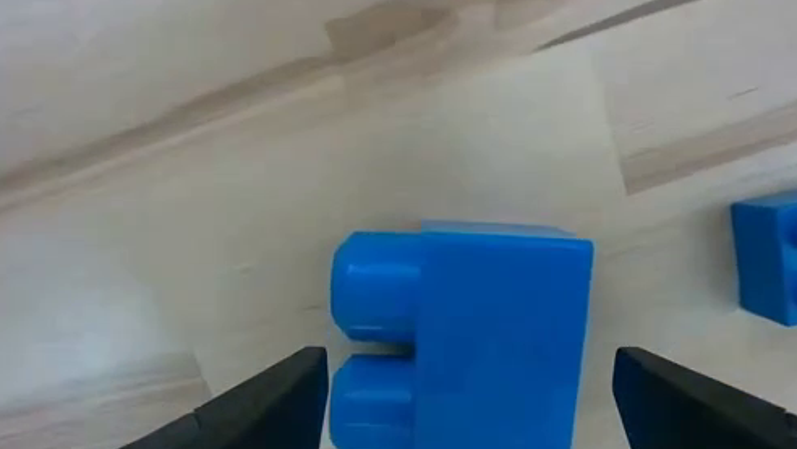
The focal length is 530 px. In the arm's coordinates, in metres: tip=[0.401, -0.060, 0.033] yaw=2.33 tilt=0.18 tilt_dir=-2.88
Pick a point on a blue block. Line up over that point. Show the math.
Blue block: at (501, 360)
Where the gripper would land: (468, 353)
Gap right in the image: about 0.007 m
Gap up in the image: about -0.001 m
Image right, in the arm's axes = (cos(yaw), sin(yaw)) = (cos(2.33), sin(2.33)) = (-0.688, 0.725)
Image up, in the arm's axes = (-sin(yaw), cos(yaw)) = (-0.725, -0.688)
Move = gap right * image right + gap up * image up = 0.007 * (-0.688, 0.725) + (-0.001) * (-0.725, -0.688) = (-0.004, 0.006) m
New position = tip + move = (0.401, -0.060) + (-0.004, 0.006) = (0.397, -0.054) m
Length of the move = sqrt((-0.004)^2 + 0.006^2) = 0.007 m
Lined up to begin with (within 0.02 m)? 0.007 < 0.02, so yes
